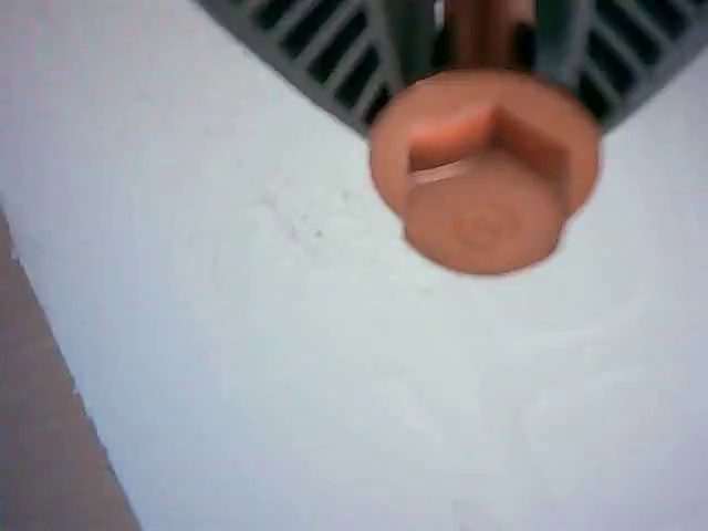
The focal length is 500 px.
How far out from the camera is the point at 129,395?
9.69 inches

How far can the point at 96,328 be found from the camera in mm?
245

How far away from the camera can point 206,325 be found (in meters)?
0.26
